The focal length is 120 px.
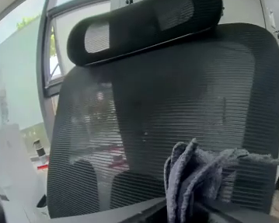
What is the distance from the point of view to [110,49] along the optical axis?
272 millimetres

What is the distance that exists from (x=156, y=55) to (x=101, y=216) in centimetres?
24.0

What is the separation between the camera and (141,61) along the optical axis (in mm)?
235

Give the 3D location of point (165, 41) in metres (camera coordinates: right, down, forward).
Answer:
(0.041, -0.135, 0.218)

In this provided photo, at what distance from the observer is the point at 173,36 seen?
0.207 m

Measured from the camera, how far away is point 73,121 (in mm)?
293

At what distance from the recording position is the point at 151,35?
0.219 metres

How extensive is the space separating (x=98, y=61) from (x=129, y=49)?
0.087m

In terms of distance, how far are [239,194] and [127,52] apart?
313 millimetres

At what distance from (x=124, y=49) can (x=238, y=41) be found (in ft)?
0.724

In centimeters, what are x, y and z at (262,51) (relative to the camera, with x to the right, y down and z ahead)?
(18.4, -11.5, 12.3)

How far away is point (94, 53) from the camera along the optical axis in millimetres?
294

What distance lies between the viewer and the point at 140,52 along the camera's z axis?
24.7 centimetres

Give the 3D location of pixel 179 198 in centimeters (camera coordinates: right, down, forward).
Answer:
(2.5, 6.2, 6.7)

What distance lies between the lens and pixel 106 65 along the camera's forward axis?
292mm

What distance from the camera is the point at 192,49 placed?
18.7 centimetres

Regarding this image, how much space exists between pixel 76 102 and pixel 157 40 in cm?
23.7

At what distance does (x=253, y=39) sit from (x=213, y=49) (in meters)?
0.082
